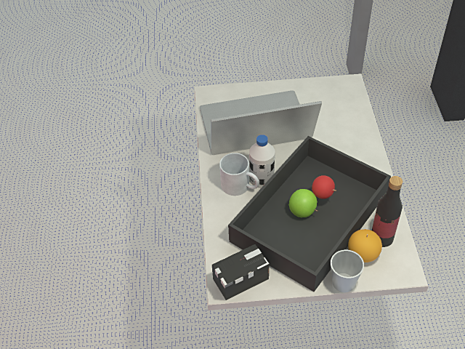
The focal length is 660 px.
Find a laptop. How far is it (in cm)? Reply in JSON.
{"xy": [259, 122], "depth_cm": 180.1}
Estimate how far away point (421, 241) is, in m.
2.617
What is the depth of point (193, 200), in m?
2.784
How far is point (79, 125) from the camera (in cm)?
309.6
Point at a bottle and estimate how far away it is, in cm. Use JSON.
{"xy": [261, 161], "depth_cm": 174.8}
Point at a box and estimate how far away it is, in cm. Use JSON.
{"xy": [240, 271], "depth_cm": 157.8}
